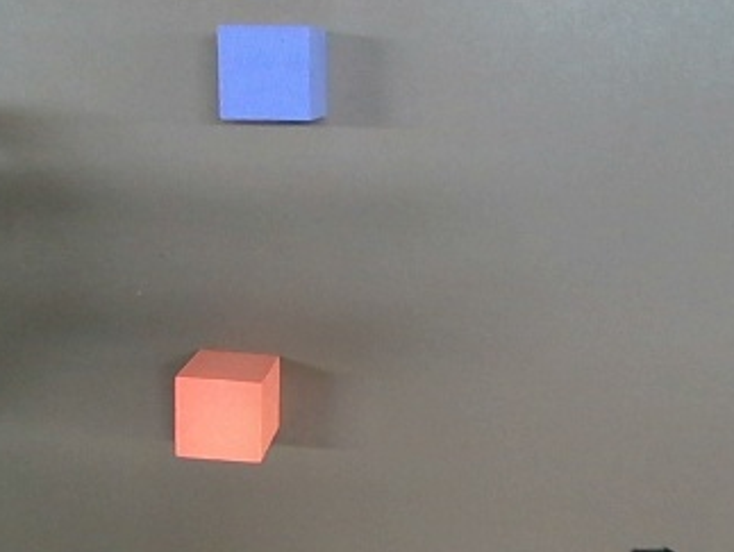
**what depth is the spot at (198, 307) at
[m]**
around 0.675 m

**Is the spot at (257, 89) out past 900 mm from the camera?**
no

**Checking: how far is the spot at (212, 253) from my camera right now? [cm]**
around 66.3 cm

